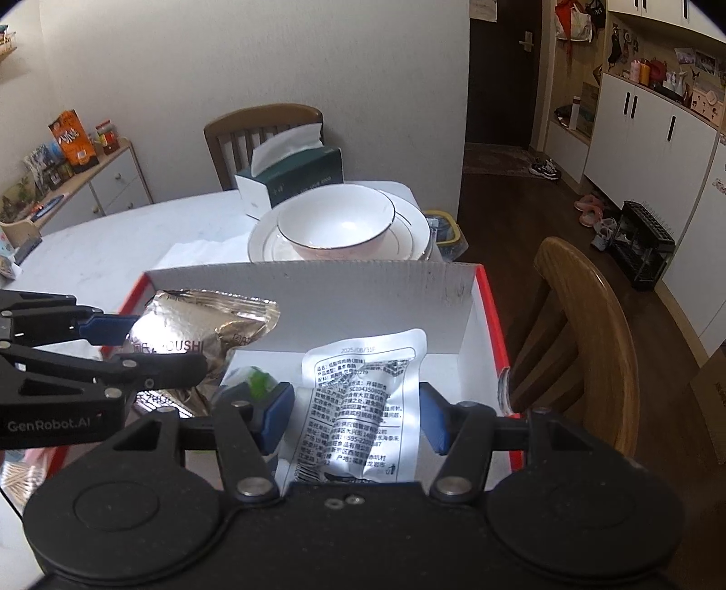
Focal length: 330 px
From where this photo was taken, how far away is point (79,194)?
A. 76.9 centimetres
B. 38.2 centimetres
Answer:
A.
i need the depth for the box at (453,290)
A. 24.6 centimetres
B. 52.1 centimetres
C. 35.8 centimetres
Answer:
A.
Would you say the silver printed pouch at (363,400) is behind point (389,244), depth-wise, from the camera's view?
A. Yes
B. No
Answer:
B.
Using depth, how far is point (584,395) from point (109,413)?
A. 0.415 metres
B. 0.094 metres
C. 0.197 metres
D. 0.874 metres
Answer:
A.
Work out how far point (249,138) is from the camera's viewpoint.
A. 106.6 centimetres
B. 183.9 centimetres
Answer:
A.
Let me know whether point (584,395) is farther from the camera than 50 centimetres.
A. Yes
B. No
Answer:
B.
